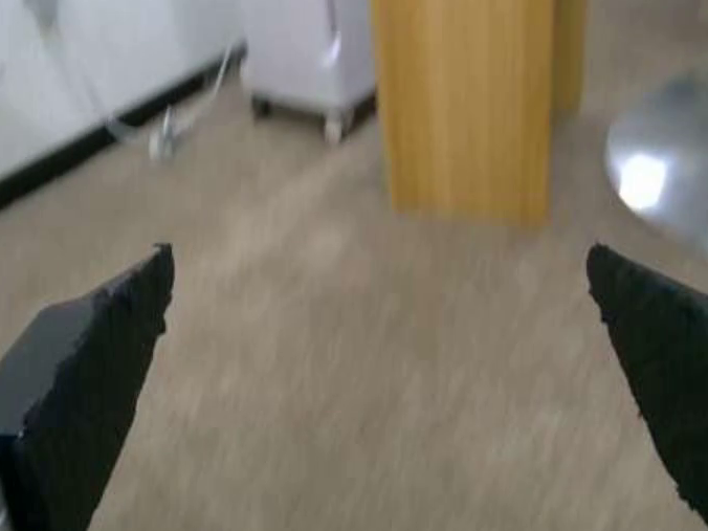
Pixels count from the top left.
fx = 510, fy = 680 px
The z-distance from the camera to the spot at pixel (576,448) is 46.7 centimeters.
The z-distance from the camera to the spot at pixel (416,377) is 56.1 centimeters.
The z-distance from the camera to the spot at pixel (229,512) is 48.4 centimeters.
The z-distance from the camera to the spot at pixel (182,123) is 127.9 centimeters.
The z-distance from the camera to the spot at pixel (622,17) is 128.0 centimeters.
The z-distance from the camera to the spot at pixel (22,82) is 109.9 centimeters.
